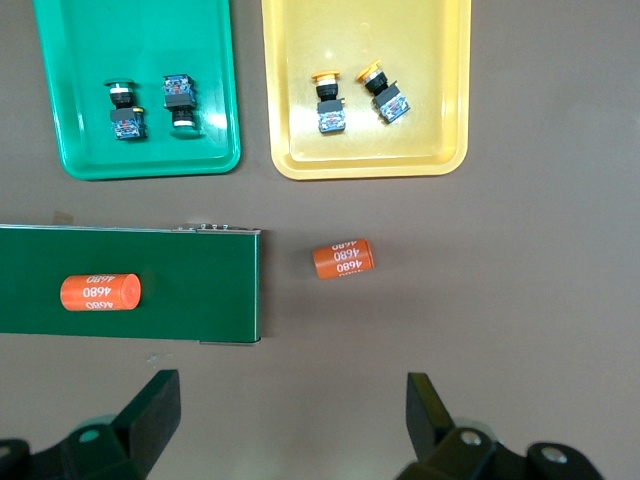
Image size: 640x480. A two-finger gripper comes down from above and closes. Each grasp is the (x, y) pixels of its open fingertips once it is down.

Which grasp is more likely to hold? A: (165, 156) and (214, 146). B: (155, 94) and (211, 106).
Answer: B

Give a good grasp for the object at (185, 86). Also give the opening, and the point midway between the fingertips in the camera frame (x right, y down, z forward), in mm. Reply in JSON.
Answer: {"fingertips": [[177, 138], [191, 73]], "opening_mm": 90, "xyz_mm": [-191, -187, 532]}

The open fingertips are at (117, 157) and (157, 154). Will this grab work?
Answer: No

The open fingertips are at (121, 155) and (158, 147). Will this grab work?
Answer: No

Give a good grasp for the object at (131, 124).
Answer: [[105, 99], [148, 94]]

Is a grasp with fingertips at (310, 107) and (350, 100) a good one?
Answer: Yes

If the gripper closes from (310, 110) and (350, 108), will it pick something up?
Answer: Yes

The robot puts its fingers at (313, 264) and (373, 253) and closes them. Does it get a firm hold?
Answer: Yes

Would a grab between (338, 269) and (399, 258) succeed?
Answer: No

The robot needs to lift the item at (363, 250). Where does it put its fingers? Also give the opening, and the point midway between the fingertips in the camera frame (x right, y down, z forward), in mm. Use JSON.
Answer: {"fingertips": [[338, 236], [347, 276]], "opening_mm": 62, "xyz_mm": [30, 22, 565]}

